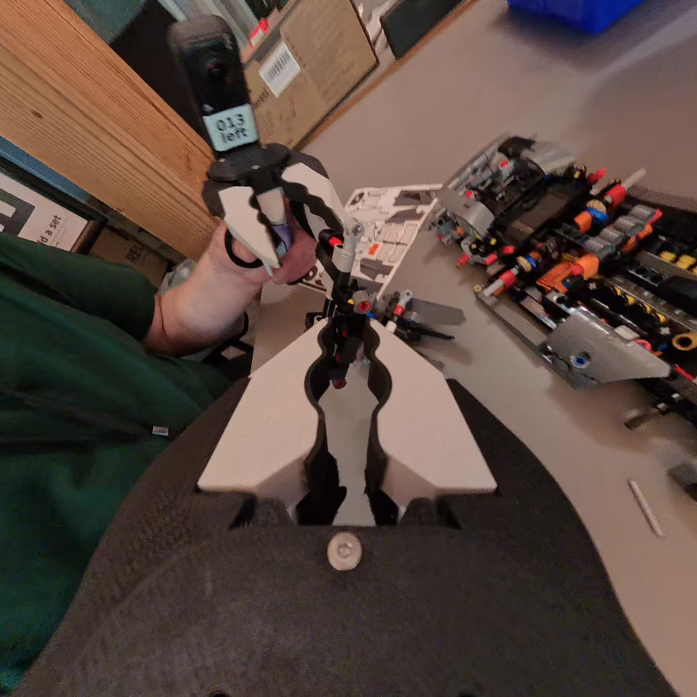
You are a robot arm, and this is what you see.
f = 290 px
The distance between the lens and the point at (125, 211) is 604 mm.
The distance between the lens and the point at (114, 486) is 282 mm.
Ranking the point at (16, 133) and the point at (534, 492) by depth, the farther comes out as the point at (16, 133).
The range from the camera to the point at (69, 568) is 245 mm.
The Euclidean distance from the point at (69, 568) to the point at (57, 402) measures 143 mm.
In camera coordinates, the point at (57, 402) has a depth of 276 mm.
